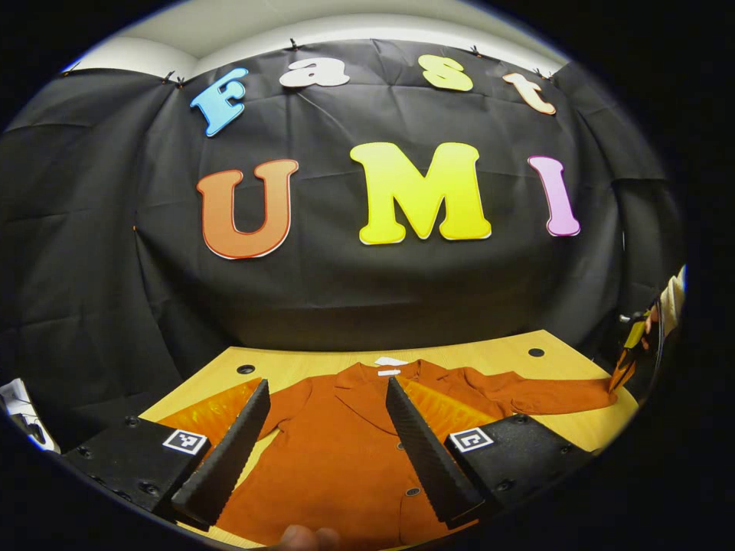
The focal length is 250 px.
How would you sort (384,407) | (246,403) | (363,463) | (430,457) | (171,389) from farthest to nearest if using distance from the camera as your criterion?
1. (171,389)
2. (384,407)
3. (363,463)
4. (246,403)
5. (430,457)

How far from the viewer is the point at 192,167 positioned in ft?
1.79

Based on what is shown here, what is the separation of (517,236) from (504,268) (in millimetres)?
109

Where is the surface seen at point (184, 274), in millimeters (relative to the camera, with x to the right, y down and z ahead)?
(-532, -7, 571)

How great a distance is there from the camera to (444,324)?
2.065ft

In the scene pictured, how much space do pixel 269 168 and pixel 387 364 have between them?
66.2cm

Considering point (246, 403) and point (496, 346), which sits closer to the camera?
point (246, 403)

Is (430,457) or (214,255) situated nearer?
(430,457)

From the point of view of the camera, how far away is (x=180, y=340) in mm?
615

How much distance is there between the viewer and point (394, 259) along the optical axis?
581mm

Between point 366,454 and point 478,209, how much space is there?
0.64 m

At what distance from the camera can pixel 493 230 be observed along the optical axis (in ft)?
1.87

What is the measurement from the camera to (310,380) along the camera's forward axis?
51.7 cm

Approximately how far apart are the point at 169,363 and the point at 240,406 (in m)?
0.80

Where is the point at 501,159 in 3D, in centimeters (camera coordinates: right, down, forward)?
(39.6, -37.1, 55.2)

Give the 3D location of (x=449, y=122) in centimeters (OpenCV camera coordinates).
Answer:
(25.4, -49.2, 54.7)

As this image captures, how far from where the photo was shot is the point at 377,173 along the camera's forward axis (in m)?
0.56

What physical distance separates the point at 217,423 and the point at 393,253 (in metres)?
0.54

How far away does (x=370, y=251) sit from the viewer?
0.58 m

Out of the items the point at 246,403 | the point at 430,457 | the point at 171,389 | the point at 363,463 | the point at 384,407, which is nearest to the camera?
the point at 430,457

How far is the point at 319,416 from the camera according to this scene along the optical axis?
38.0 cm

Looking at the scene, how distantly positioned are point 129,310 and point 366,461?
0.78 m

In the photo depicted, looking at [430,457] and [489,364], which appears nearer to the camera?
[430,457]
